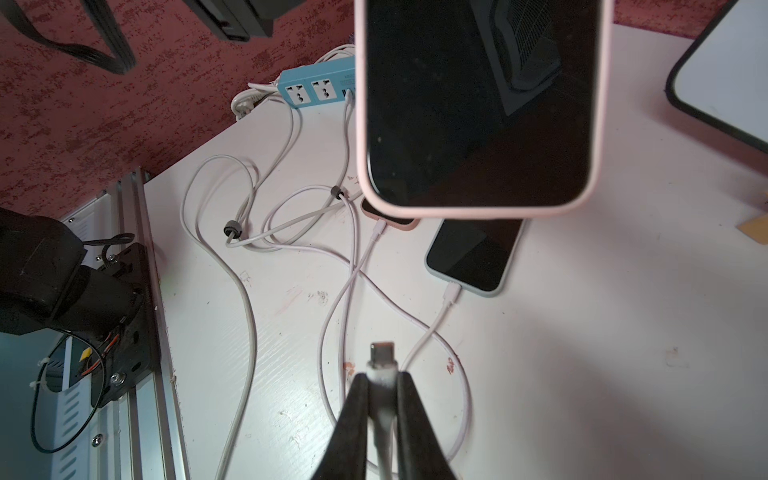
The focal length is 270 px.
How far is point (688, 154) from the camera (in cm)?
26.5
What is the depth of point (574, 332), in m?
0.216
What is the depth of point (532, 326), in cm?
22.6
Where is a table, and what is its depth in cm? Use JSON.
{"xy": [602, 353], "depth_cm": 20.5}
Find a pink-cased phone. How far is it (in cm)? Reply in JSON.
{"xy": [478, 105], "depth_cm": 8.0}
